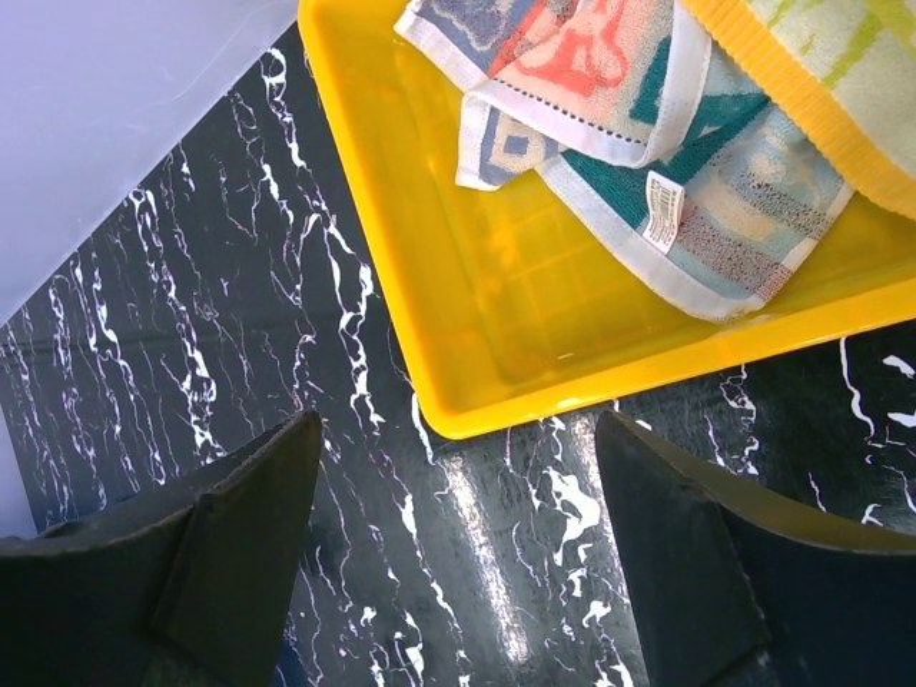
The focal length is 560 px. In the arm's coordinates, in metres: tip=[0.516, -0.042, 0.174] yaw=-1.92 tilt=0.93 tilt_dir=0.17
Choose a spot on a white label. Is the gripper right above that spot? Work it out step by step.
White label: at (663, 193)
Going straight down, the gripper lands at: (591, 375)
Gap right in the image ≈ 0.022 m
Gap up in the image ≈ 0.073 m
Image right, in the arm's axes = (cos(yaw), sin(yaw)) = (cos(-1.92), sin(-1.92)) = (-0.342, -0.940)
Image up, in the arm's axes = (-sin(yaw), cos(yaw)) = (0.940, -0.342)
Move = gap right × image right + gap up × image up = 0.022 × (-0.342, -0.940) + 0.073 × (0.940, -0.342) = (0.061, -0.046) m
Goal = tip + move = (0.516, -0.042) + (0.061, -0.046) = (0.577, -0.088) m
Distance to move = √(0.061² + (-0.046)²) = 0.076 m
Lined up (within 0.02 m)? 0.076 ≥ 0.02, so no
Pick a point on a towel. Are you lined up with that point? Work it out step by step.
Towel: at (611, 96)
Going straight down, the gripper lands at: (591, 375)
Gap right in the image ≈ -0.006 m, after correcting for the viewing angle (in raw pixels, the point is right of the landing spot)
Gap up in the image ≈ 0.120 m
Image right, in the arm's axes = (cos(yaw), sin(yaw)) = (cos(-1.92), sin(-1.92)) = (-0.342, -0.940)
Image up, in the arm's axes = (-sin(yaw), cos(yaw)) = (0.940, -0.342)
Move = gap right × image right + gap up × image up = -0.006 × (-0.342, -0.940) + 0.120 × (0.940, -0.342) = (0.115, -0.035) m
Goal = tip + move = (0.516, -0.042) + (0.115, -0.035) = (0.631, -0.077) m
Distance to move = √(0.115² + (-0.035)²) = 0.120 m
Lined up (within 0.02 m)? 0.120 ≥ 0.02, so no
